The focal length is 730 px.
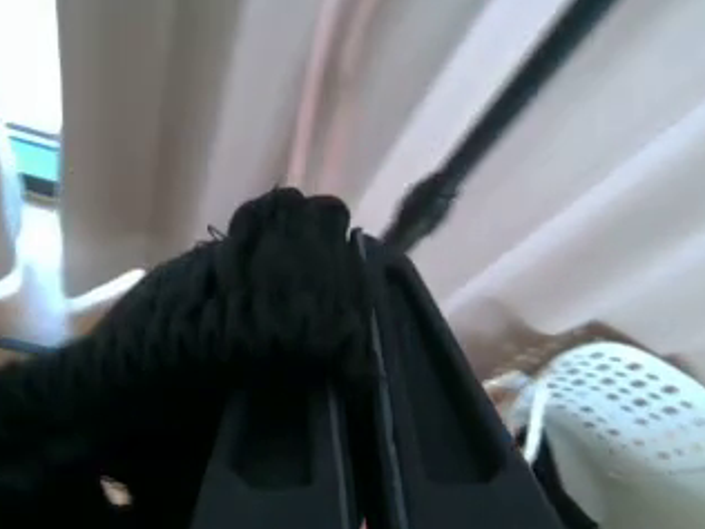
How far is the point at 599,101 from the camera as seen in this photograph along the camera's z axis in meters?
0.744

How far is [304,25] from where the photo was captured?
2.264ft

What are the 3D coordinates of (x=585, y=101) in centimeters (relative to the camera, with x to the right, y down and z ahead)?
(23.0, -16.1, 75.3)

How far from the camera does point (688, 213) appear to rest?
0.863 m

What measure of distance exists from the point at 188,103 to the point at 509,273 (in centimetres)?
49.6

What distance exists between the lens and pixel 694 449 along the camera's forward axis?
1234 mm

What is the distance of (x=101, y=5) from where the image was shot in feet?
2.193

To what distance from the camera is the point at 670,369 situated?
1.195m

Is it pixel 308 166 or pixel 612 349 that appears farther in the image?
pixel 612 349

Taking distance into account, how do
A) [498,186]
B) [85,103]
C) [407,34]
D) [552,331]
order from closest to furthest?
[407,34] < [85,103] < [498,186] < [552,331]

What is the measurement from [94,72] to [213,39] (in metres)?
0.142

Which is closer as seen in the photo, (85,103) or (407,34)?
(407,34)

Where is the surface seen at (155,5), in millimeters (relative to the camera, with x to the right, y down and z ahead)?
(-193, -253, 705)

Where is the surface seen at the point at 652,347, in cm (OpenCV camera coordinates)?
(47.0, 13.1, 118.7)

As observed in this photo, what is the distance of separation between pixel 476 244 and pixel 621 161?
0.252 meters

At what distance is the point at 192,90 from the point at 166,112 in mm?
87

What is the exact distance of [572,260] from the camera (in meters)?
1.017

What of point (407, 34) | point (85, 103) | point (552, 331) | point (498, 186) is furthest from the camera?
point (552, 331)

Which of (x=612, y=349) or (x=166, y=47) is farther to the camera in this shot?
(x=612, y=349)

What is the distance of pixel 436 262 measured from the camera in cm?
106.5

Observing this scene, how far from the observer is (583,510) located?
1.328 m

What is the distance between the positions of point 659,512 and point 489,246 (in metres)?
0.631

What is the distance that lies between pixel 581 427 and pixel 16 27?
1147 mm
